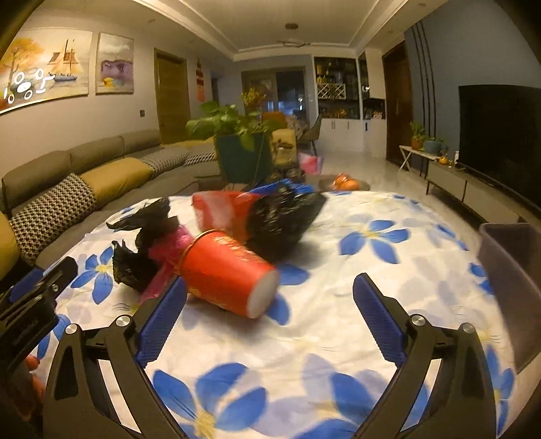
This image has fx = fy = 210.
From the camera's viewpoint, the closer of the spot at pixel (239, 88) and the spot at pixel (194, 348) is the spot at pixel (194, 348).
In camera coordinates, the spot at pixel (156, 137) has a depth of 2103 millimeters.
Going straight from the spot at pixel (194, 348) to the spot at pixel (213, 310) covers 48 millimeters.
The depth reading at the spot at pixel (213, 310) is 196 millimeters.
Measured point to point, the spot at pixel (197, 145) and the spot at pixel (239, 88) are 3199 millimeters apart.
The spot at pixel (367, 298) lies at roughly 92 millimeters from the camera.
